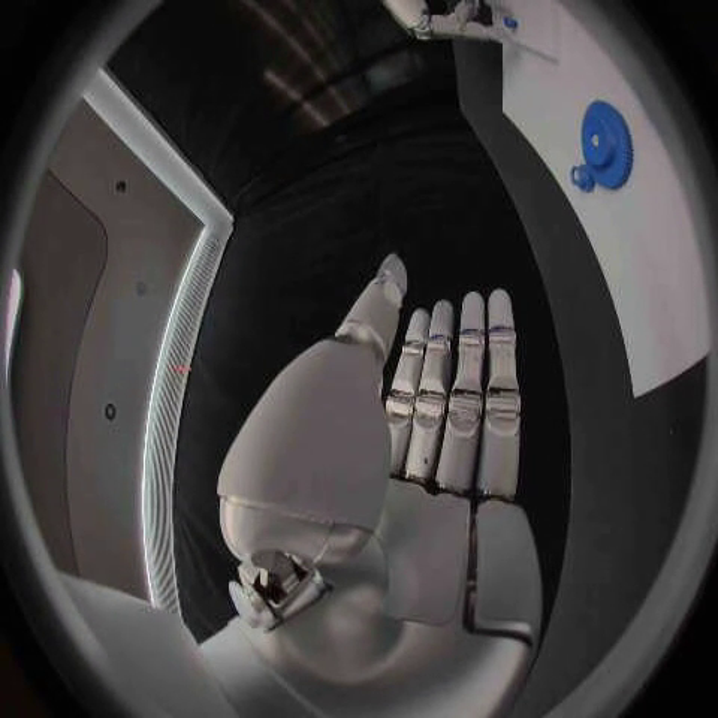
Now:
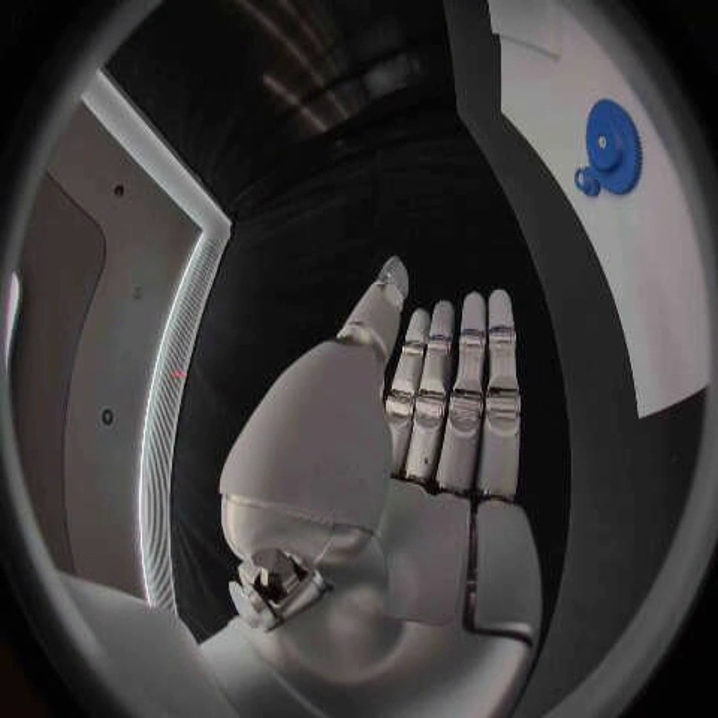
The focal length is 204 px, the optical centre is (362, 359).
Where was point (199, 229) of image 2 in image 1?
[201, 225]
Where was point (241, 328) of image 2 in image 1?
[243, 323]
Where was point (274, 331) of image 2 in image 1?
[276, 325]
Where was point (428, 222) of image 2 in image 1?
[429, 217]
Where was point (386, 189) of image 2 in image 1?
[387, 184]
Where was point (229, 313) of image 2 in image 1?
[231, 308]
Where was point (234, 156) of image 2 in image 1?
[235, 152]
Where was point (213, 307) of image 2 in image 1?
[215, 302]
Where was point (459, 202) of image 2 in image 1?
[460, 198]
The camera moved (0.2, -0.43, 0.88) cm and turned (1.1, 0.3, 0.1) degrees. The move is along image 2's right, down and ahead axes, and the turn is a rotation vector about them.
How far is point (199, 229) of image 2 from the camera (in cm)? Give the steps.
Match in image 1: (201, 225)
Lens distortion: too large to triangulate
Depth by eye ≈ 112.0 cm
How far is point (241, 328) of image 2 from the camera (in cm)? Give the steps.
Match in image 1: (243, 323)
Lens distortion: too large to triangulate
Depth by eye ≈ 94.1 cm
